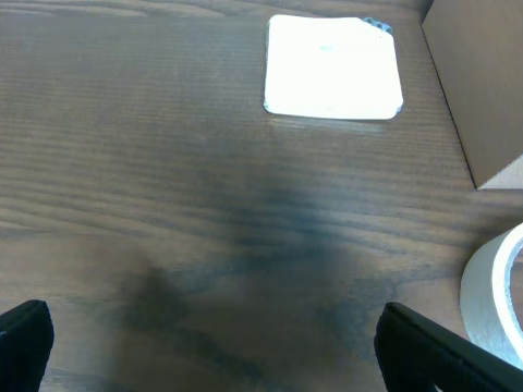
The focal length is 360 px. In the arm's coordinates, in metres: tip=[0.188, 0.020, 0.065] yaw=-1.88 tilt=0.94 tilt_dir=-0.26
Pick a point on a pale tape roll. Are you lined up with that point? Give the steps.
Pale tape roll: pixel (489, 320)
Spot straight below the gripper: (218, 347)
Gap right in the picture ≈ 0.112 m
Gap up in the picture ≈ 0.008 m
Picture right, in the arm's axes = (cos(yaw), sin(yaw)) = (cos(-1.88), sin(-1.88)) = (-0.304, -0.953)
Picture up, in the arm's axes = (-sin(yaw), cos(yaw)) = (0.953, -0.304)
Move = gap right × picture right + gap up × picture up = 0.112 × (-0.304, -0.953) + 0.008 × (0.953, -0.304) = (-0.026, -0.109) m
Goal = tip + move = (0.188, 0.020) + (-0.026, -0.109) = (0.162, -0.089) m
Length of the move = √((-0.026)² + (-0.109)²) = 0.112 m
Lined up (within 0.02 m)? 0.112 ≥ 0.02, so no
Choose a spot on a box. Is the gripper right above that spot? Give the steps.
Box: pixel (489, 36)
Spot straight below the gripper: (218, 347)
Gap right in the picture ≈ 0.142 m
Gap up in the picture ≈ 0.146 m
Picture right, in the arm's axes = (cos(yaw), sin(yaw)) = (cos(-1.88), sin(-1.88)) = (-0.304, -0.953)
Picture up, in the arm's axes = (-sin(yaw), cos(yaw)) = (0.953, -0.304)
Move = gap right × picture right + gap up × picture up = 0.142 × (-0.304, -0.953) + 0.146 × (0.953, -0.304) = (0.096, -0.180) m
Goal = tip + move = (0.188, 0.020) + (0.096, -0.180) = (0.284, -0.160) m
Length of the move = √(0.096² + (-0.180)²) = 0.204 m
Lined up (within 0.02 m)? 0.204 ≥ 0.02, so no
